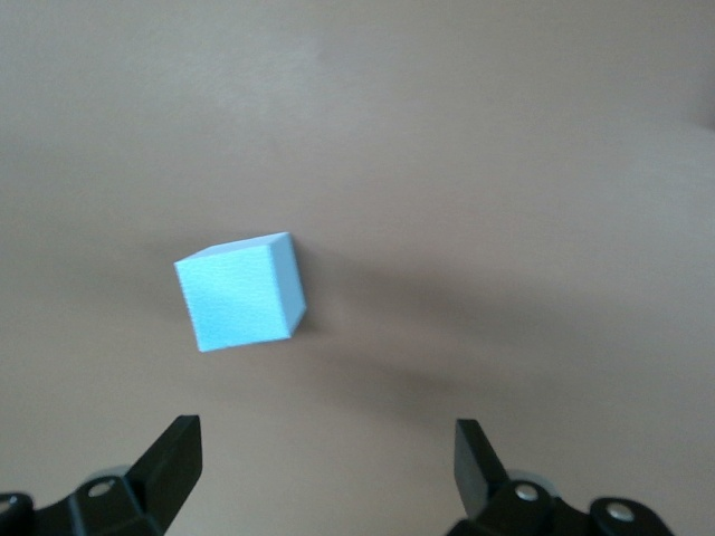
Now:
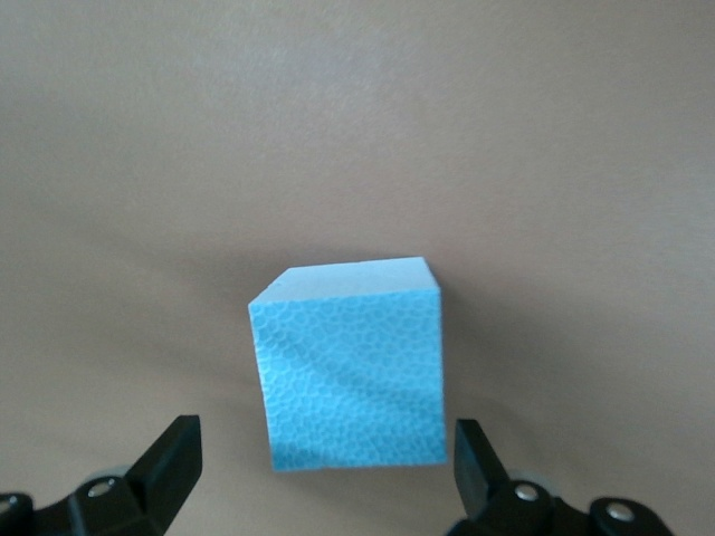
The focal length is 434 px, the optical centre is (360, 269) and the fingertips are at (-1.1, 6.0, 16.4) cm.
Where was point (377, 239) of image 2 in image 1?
[263, 224]
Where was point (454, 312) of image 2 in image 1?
[313, 263]
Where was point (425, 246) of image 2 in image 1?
[292, 226]
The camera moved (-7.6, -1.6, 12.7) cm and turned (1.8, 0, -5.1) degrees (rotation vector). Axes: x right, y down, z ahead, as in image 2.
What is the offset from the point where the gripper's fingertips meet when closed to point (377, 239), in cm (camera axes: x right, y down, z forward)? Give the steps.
Same point in image 1: (263, 224)
Lens distortion: small
With the camera's turn undone = (263, 224) rotated by (-1.8, 0, 5.1) degrees = (267, 229)
Shift in x = 267 - 377 = -110 px
Pixels from centre = 267 - 360 = -93 px
Depth = (focal length × move right - pixels from centre × move ahead) / shift = (434 × (-7.6) - (-93) × 12.7) / (-110) = (-3298.4 - (-1181.1)) / (-110) = -2117.3 / (-110) = 19.2 cm
Right of the camera = (x - centre x) × depth / focal length = (377 - 360) × 19.2 / 434 = 0.8 cm
Down from the camera = (y - centre y) × depth / focal length = (239 - 269) × 19.2 / 434 = -1.3 cm
From the fingertips = (right, down, depth) - fingertips = (0.8, -1.3, 19.2) - (-1.1, 6.0, 16.4) = (1.9, -7.3, 2.8) cm
Would the fingertips close on that exact spot? no
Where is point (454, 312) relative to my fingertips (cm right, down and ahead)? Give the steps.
Same point in image 1: (313, 263)
Lens distortion: small
With the camera's turn undone = (313, 263) rotated by (-1.8, 0, 5.1) degrees = (313, 272)
Shift in x = 313 - 454 = -141 px
Pixels from centre = 313 - 360 = -47 px
Depth = (focal length × move right - pixels from centre × move ahead) / shift = (434 × (-7.6) - (-47) × 12.7) / (-141) = (-3298.4 - (-596.9)) / (-141) = -2701.5 / (-141) = 19.2 cm
Right of the camera = (x - centre x) × depth / focal length = (454 - 360) × 19.2 / 434 = 4.2 cm
Down from the camera = (y - centre y) × depth / focal length = (312 - 269) × 19.2 / 434 = 1.9 cm
From the fingertips = (right, down, depth) - fingertips = (4.2, 1.9, 19.2) - (-1.1, 6.0, 16.4) = (5.3, -4.1, 2.8) cm
Would the fingertips close on that exact spot? no
